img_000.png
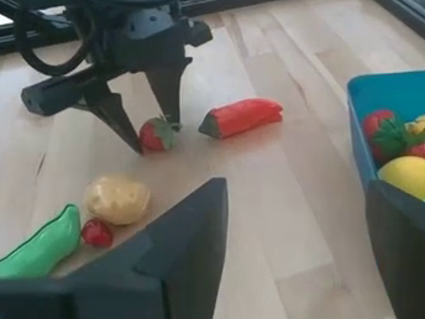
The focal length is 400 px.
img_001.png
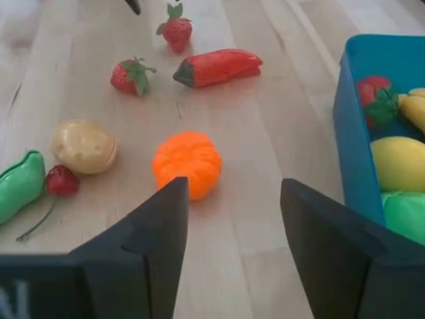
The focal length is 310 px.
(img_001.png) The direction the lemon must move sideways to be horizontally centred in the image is left.
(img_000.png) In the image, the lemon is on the right.
